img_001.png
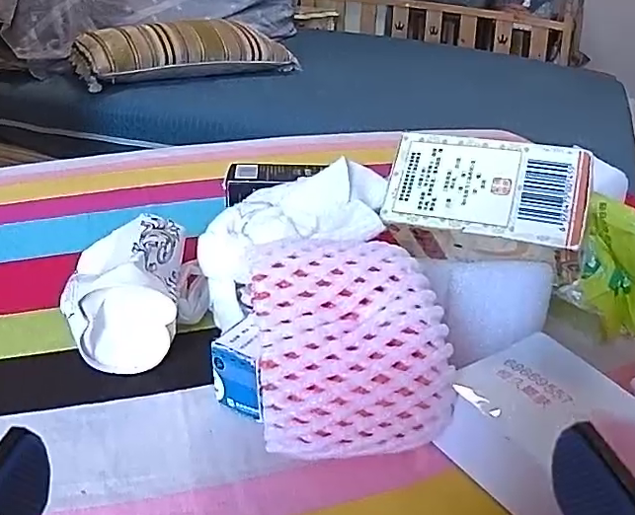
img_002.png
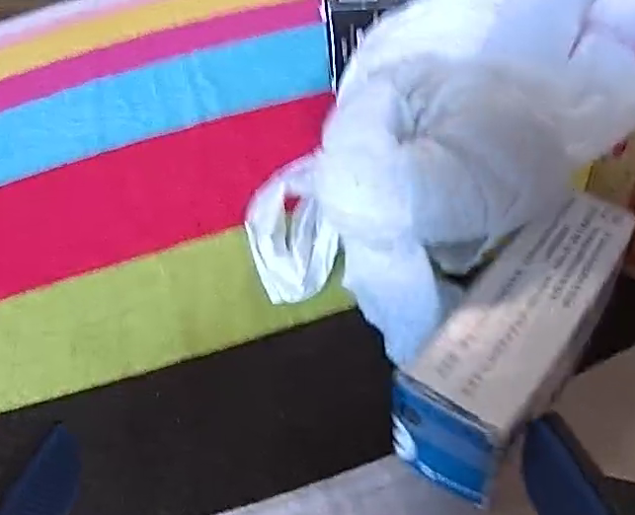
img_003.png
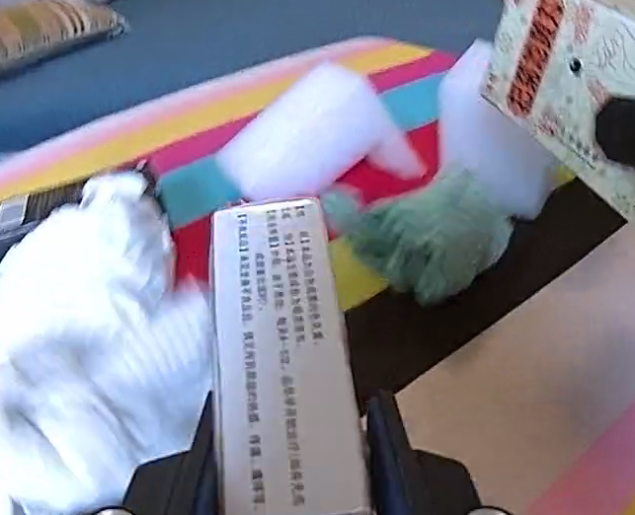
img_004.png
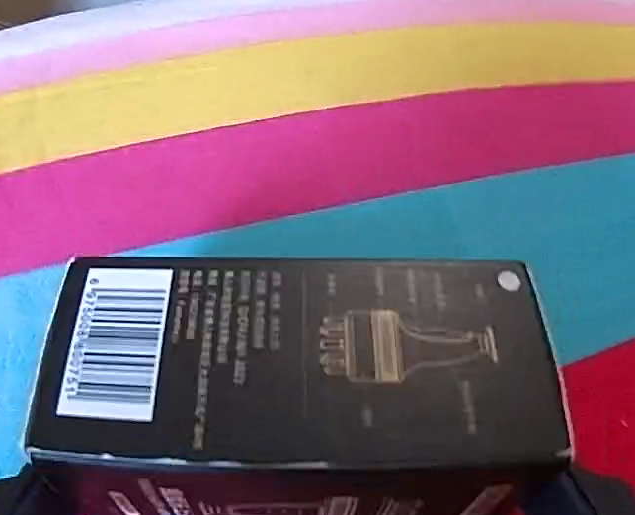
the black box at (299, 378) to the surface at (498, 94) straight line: 16.7 cm
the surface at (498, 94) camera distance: 22.4 cm
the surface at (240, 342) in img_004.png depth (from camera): 10.2 cm
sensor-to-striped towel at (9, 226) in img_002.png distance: 20.4 cm
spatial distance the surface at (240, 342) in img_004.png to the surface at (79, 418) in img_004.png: 3.0 cm
